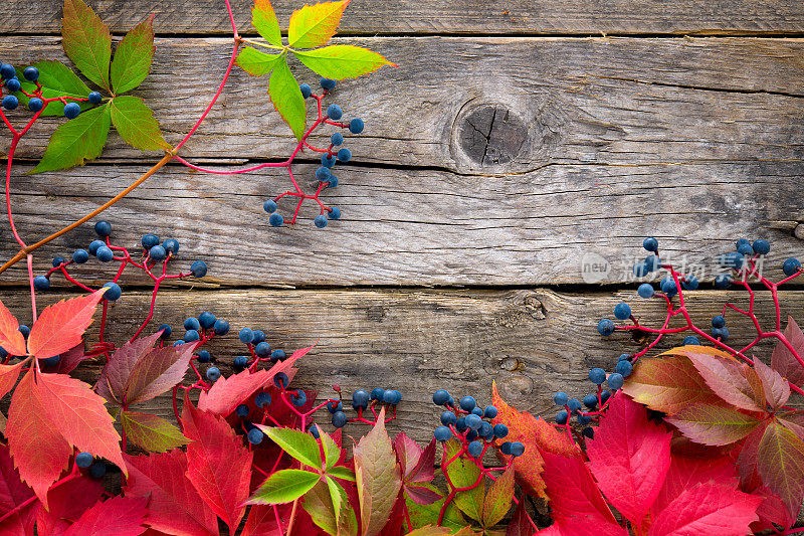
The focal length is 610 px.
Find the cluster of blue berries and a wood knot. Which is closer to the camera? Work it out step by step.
Cluster of blue berries: at (472, 425), depth: about 27.8 cm
Wood knot: at (491, 135), depth: about 33.5 cm
Compare the depths: 27.8 < 33.5
Closer: cluster of blue berries
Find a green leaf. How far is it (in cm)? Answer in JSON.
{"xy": [342, 61], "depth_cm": 30.0}
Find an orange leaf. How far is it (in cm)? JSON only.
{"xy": [531, 441], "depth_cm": 30.3}
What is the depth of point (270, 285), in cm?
33.2
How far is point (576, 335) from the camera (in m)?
0.33
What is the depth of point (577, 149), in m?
0.34
